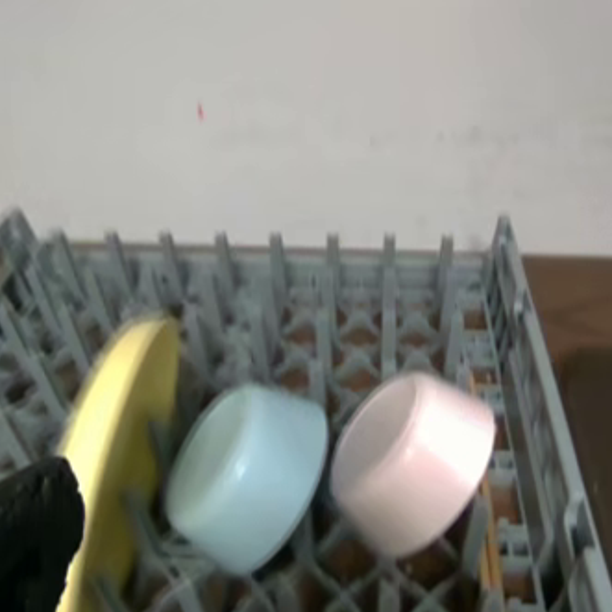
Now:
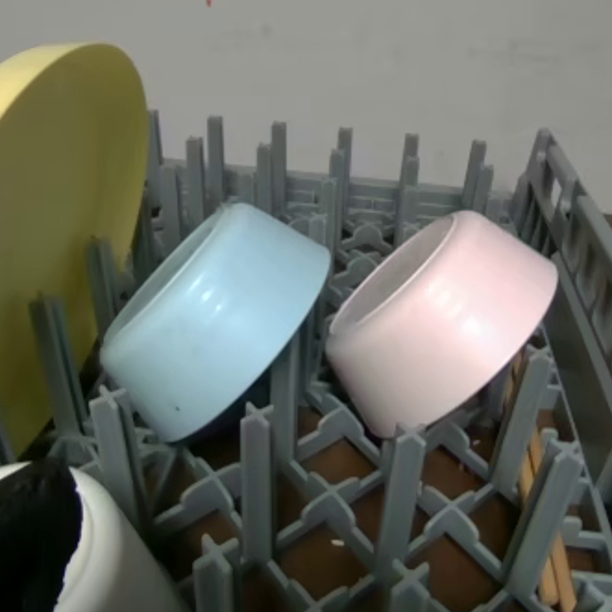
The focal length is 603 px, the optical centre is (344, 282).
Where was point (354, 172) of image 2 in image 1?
[343, 249]
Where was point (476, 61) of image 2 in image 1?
[442, 145]
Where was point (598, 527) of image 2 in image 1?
[534, 600]
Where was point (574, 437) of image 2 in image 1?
[522, 519]
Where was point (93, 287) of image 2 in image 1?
[150, 447]
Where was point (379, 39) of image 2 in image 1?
[354, 134]
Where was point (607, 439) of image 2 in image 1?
[541, 531]
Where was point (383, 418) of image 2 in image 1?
[377, 548]
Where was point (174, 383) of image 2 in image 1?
[225, 547]
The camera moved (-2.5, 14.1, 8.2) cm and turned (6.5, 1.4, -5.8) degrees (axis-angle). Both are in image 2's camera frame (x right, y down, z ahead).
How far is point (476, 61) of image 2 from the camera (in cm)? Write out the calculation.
Match in image 1: (442, 145)
Lens distortion: small
Corrected for the turn = (442, 145) rotated by (-6.5, -1.4, 5.8) degrees = (435, 225)
Disparity in y = 225 − 61 = 164 px
Pixels from centre = 225 − 282 = -57 px
Depth = (focal length × move down − pixels from centre × move ahead) / disparity = (603 × 14.1 − (-57) × 8.2) / 164 = (8502.3 − (-467.4)) / 164 = 8969.7 / 164 = 54.7 cm
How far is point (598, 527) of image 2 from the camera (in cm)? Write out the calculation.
Match in image 1: (534, 600)
Lens distortion: small
Corrected for the turn = (534, 600) rotated by (-6.5, -1.4, 5.8) degrees = (492, 709)
Disparity in y = 709 − 527 = 182 px
Pixels from centre = 709 − 282 = 427 px
Depth = (focal length × move down − pixels from centre × move ahead) / disparity = (603 × 14.1 − 427 × 8.2) / 182 = (8502.3 − 3501.4) / 182 = 5000.9 / 182 = 27.5 cm
